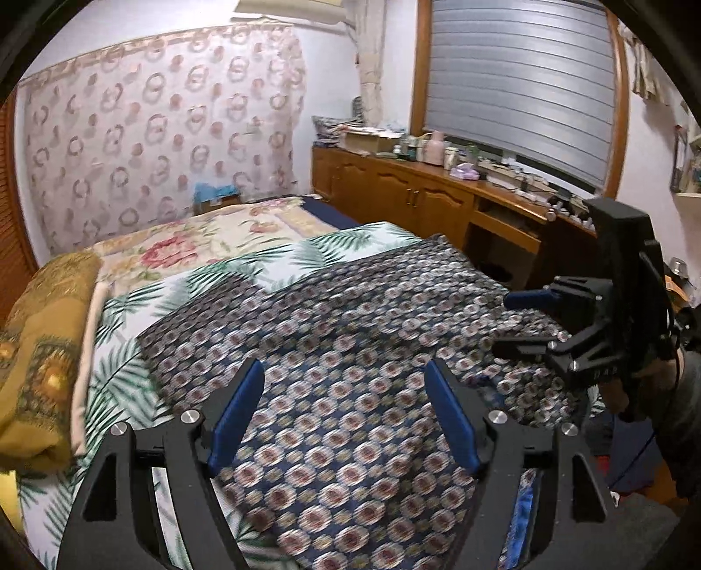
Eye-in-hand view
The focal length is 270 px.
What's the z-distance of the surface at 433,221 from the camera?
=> approx. 141.4cm
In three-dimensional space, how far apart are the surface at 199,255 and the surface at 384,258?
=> approx. 81.7cm
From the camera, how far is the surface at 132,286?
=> approx. 73.8cm
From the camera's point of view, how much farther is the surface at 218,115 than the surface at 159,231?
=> approx. 33.8cm
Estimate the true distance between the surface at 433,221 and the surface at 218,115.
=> approx. 161.9cm
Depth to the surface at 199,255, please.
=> approx. 92.7cm
